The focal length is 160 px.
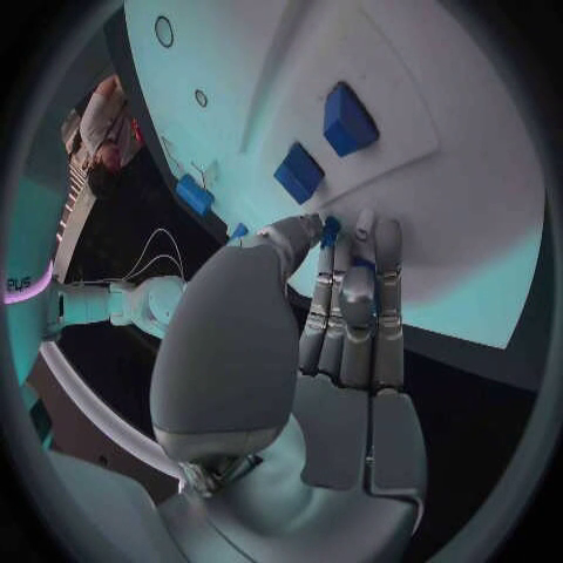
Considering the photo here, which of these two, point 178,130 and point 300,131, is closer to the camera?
point 300,131

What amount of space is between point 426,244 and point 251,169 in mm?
133

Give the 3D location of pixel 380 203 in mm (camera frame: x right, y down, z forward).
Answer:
(53, -35, 74)

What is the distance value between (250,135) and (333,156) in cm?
6.0

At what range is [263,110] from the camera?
0.235 ft

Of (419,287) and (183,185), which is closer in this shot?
(419,287)

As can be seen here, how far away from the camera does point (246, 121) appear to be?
0.076 m

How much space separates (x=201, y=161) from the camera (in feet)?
0.439

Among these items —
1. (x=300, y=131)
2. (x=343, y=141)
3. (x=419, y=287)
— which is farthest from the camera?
(x=419, y=287)

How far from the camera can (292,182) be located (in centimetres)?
7.4

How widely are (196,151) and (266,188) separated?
0.084m

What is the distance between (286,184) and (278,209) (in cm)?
6.5

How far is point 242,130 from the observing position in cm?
8.4

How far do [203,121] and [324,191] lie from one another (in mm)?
105

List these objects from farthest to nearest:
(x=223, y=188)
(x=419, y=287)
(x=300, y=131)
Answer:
(x=223, y=188)
(x=419, y=287)
(x=300, y=131)

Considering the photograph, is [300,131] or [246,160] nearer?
[300,131]

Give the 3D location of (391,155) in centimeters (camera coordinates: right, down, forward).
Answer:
(4.3, -4.1, 4.9)

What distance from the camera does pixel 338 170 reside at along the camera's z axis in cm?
7.1

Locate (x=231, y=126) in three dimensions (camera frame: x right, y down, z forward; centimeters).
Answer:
(-3.5, -8.5, 8.5)

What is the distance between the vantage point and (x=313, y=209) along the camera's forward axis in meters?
0.108

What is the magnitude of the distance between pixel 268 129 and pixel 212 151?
0.243 feet

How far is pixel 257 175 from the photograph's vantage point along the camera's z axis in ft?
0.394

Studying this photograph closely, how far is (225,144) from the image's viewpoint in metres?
0.106
